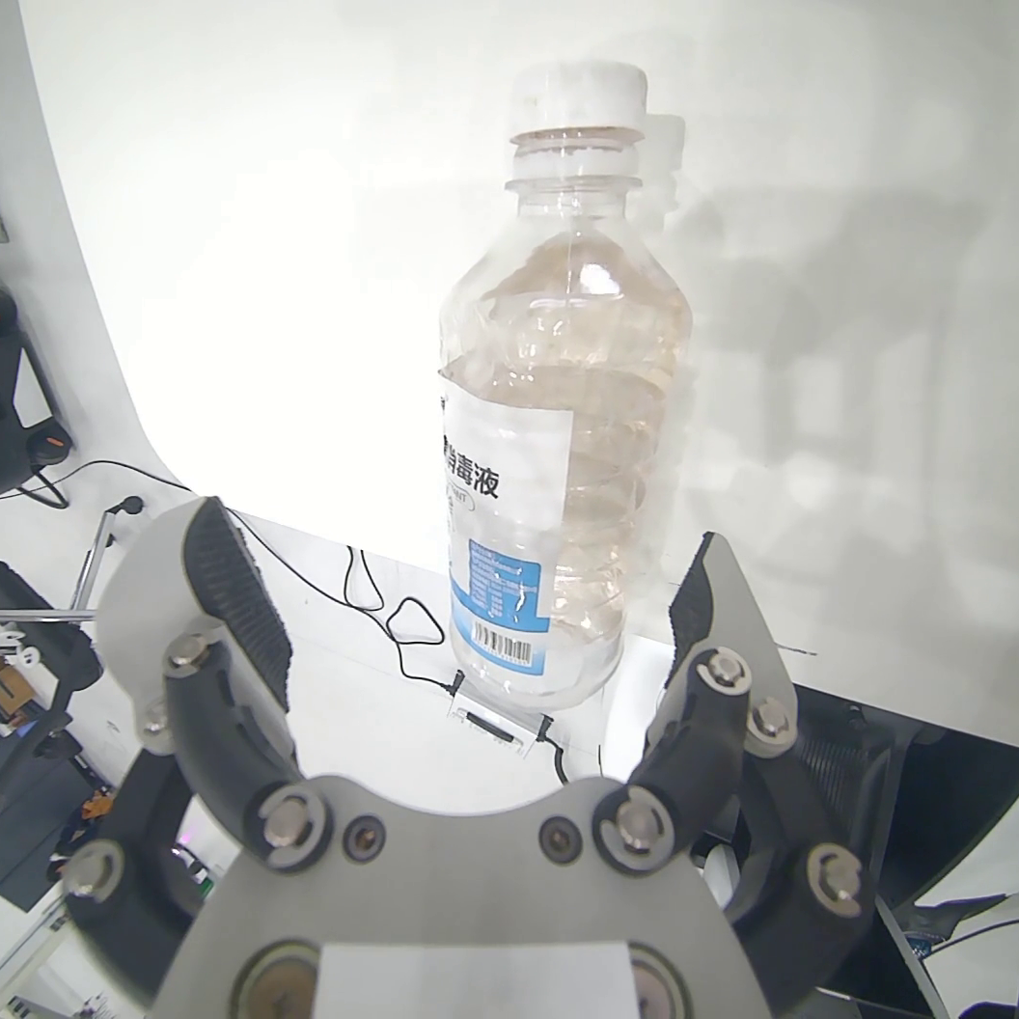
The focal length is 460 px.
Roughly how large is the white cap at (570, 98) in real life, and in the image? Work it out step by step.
Physical size ≈ 2.6 cm
Edge pixels: (511, 102), (646, 94)
Apparent size = √((646 - 511)² + (102 - 94)²) = 135 px
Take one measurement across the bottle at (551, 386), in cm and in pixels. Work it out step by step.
Physical size ≈ 15.8 cm
Edge pixels: (488, 688), (620, 64)
Apparent size = √((620 - 488)² + (688 - 64)²) = 638 px
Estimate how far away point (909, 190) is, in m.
0.102
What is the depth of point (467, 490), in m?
0.120
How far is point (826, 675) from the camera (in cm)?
17.7
